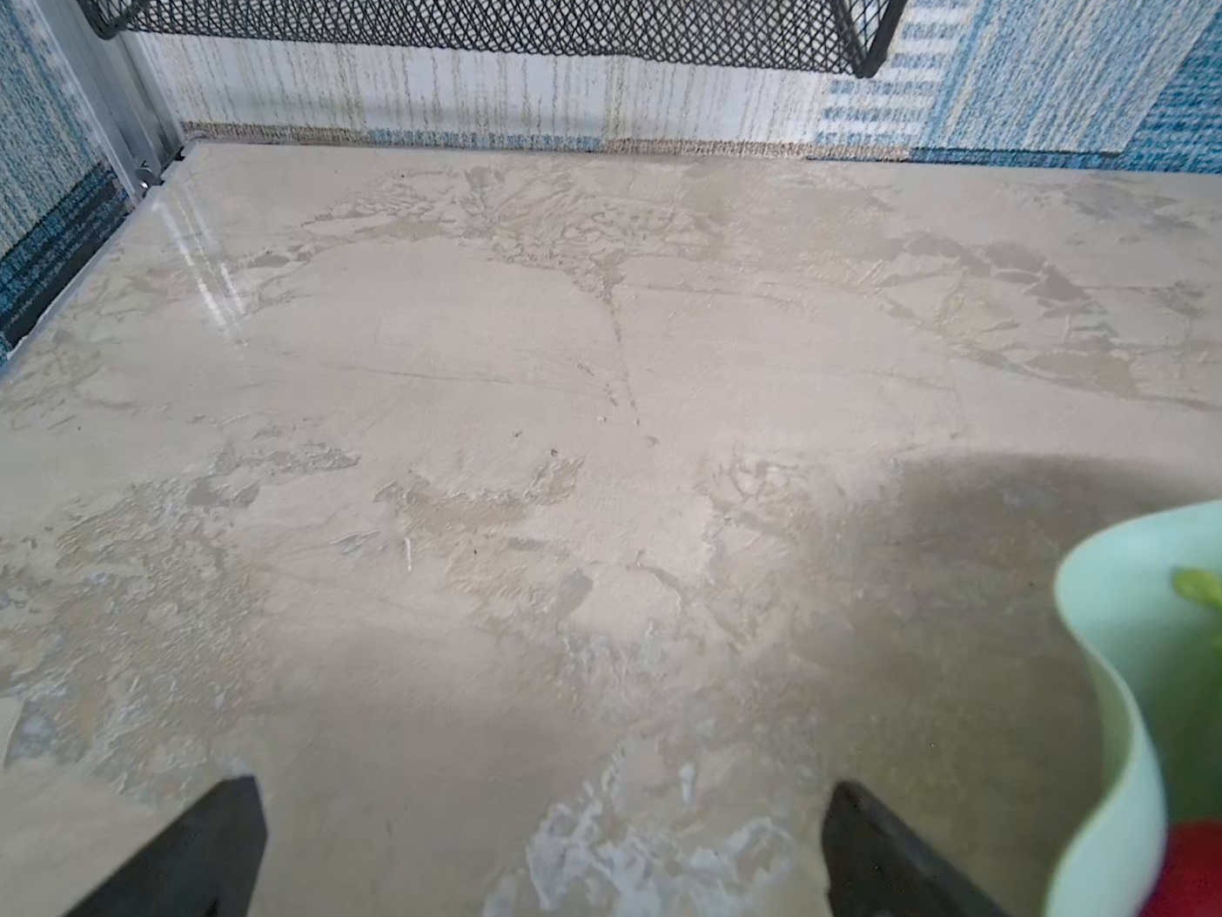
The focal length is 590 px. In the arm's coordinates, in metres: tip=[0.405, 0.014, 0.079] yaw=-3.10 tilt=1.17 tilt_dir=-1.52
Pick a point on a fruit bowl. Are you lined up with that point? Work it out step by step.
Fruit bowl: at (1159, 630)
Going straight down, the gripper lands at: (540, 885)
Offset right in the image ≈ 0.138 m
Offset up in the image ≈ 0.036 m
Image right, in the arm's axes = (cos(yaw), sin(yaw)) = (cos(-3.10), sin(-3.10)) = (-0.999, -0.042)
Image up, in the arm's axes = (-sin(yaw), cos(yaw)) = (0.042, -0.999)
Move = offset right · image right + offset up · image up = 0.138 · (-0.999, -0.042) + 0.036 · (0.042, -0.999) = (-0.136, -0.042) m
New position = tip + move = (0.405, 0.014) + (-0.136, -0.042) = (0.269, -0.028) m
Distance to move = √((-0.136)² + (-0.042)²) = 0.142 m
Lined up (within 0.02 m)? 0.142 ≥ 0.02, so no
